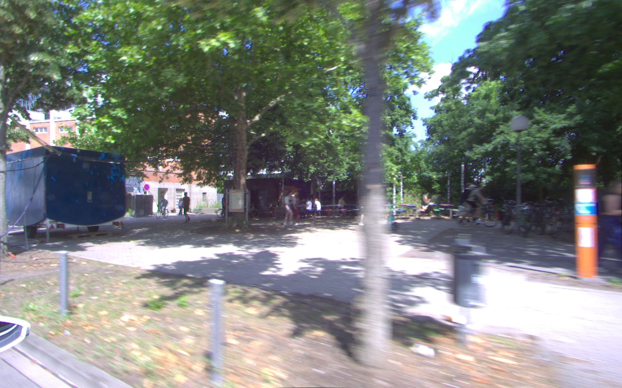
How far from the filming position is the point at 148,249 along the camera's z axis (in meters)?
8.48

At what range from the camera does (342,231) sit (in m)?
12.5

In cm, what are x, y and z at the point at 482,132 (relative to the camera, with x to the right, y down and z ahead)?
(1054, -399, 1963)

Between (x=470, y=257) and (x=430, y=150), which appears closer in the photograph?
(x=470, y=257)

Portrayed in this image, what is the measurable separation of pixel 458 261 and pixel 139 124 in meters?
8.86

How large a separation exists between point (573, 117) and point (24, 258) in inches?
929

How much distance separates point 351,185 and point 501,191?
11.2 meters

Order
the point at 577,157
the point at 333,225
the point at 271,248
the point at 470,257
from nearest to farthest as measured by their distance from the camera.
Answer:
the point at 470,257, the point at 271,248, the point at 333,225, the point at 577,157

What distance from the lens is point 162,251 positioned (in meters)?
8.16

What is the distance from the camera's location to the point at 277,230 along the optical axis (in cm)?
1285

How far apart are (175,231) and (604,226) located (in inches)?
492

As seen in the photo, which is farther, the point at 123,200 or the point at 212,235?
the point at 123,200

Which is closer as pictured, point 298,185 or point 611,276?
point 611,276

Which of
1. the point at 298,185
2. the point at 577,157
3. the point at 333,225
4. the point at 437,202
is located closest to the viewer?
the point at 333,225

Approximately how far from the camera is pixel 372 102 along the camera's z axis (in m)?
2.60

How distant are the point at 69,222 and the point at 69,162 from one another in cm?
196

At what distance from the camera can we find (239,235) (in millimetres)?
11292

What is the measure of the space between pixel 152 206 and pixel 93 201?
17.8m

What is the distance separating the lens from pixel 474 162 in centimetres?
2256

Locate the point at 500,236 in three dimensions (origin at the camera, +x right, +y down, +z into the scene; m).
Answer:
(6.36, 1.19, 10.72)

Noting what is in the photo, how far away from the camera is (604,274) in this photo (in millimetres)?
5568

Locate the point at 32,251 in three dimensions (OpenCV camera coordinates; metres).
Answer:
(-7.34, 1.32, 8.37)

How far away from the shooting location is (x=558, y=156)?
19.4 metres
